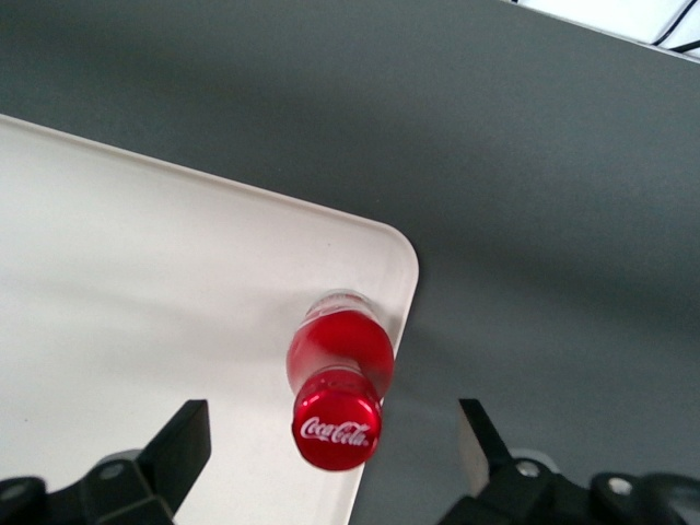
Operator: What depth does the camera see the spot at pixel (x=231, y=360) at in inches? Round it. Leave out the unit.
Robot: 12
Operator: How far is the spot at pixel (x=26, y=407) from where the picture was taken in inches? Round it. Leave out the unit.
Robot: 12
Operator: Camera distance of the spot at pixel (x=601, y=454) in inches? Round it. Leave out the unit.
Robot: 13
Operator: Estimate how far from the lens the spot at pixel (x=508, y=257) is. (in inches) Round it. Leave out the unit.
Robot: 12
